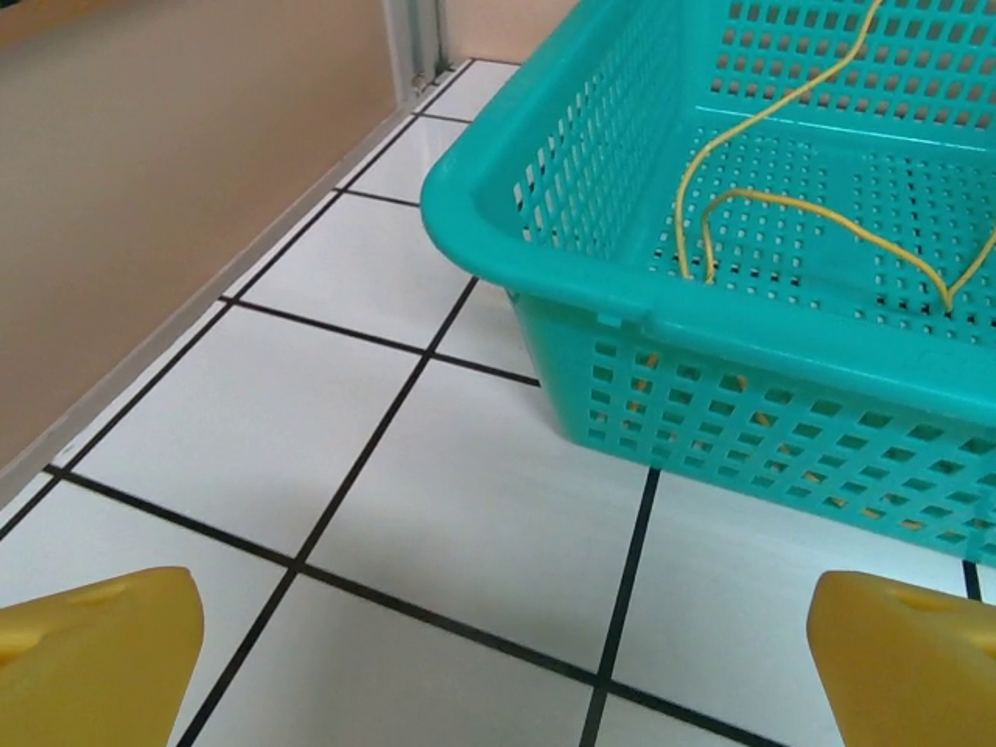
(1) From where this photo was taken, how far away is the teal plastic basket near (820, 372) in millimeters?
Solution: About 112 mm.
